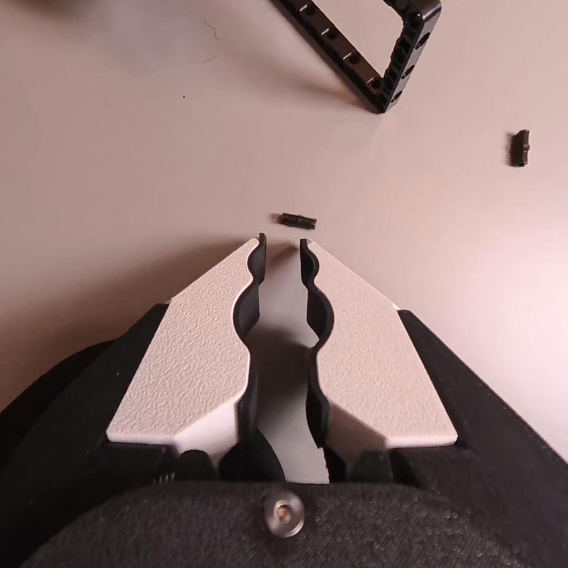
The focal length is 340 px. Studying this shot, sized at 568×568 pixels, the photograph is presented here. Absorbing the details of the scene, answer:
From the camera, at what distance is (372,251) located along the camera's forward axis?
158 mm

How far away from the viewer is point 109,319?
16.0cm

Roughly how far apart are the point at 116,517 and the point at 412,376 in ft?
0.194

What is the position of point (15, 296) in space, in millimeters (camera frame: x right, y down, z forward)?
(-126, 6, 162)

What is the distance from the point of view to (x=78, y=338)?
160 millimetres

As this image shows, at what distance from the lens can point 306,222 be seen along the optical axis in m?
0.156

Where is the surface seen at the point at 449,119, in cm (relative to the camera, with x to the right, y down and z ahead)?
(7.9, -7.8, 16.0)

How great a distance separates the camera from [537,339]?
15.2cm

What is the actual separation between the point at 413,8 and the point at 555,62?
10.4cm

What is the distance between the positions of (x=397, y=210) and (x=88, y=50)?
0.173 metres

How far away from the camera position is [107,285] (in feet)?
0.529

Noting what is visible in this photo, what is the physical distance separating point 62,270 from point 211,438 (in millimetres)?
135

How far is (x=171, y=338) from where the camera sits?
0.085 meters

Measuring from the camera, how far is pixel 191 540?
0.048 meters

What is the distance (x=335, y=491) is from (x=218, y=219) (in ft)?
0.429

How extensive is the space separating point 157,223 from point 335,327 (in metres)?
0.111

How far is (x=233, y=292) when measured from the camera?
3.93 inches

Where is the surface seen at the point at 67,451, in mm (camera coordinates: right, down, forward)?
(-38, 29, 62)
